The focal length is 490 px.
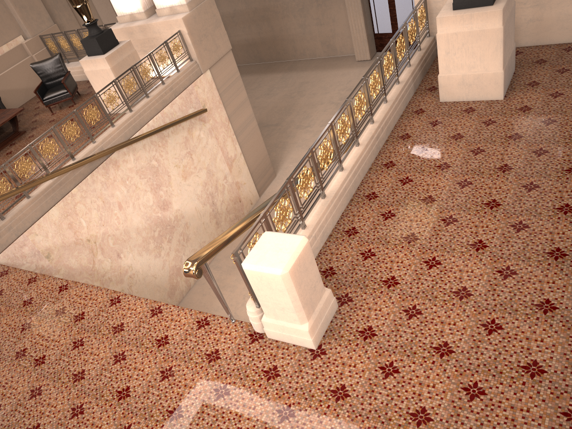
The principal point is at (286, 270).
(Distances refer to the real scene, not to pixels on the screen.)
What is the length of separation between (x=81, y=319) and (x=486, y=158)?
4261 mm

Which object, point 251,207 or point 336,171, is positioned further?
point 251,207

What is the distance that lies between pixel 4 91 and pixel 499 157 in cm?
1018

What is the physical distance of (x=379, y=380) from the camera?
11.2 ft

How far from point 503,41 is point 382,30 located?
33.4 feet

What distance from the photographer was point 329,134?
459cm

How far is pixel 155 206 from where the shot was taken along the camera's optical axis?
836 centimetres

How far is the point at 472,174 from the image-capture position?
4714 mm

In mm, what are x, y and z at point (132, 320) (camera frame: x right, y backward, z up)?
(-1437, -4594, -466)

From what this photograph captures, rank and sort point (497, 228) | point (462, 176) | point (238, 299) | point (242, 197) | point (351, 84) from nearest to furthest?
point (497, 228) < point (462, 176) < point (238, 299) < point (242, 197) < point (351, 84)

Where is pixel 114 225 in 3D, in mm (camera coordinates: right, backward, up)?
(-2683, -7686, 712)

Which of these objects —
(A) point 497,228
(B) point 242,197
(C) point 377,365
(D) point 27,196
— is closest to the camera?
(C) point 377,365

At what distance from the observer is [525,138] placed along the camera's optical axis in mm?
4869

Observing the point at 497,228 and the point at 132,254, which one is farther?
the point at 132,254

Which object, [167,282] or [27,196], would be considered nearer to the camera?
[27,196]

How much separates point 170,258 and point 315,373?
5808 millimetres

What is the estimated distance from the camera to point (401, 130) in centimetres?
562

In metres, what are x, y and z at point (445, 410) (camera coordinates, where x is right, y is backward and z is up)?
(1.01, -3.12, -0.88)

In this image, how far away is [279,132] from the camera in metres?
13.0

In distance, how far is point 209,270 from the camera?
3.79 metres

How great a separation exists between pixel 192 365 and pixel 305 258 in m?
1.35

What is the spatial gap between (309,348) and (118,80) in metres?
5.83

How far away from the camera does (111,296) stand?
16.2 ft
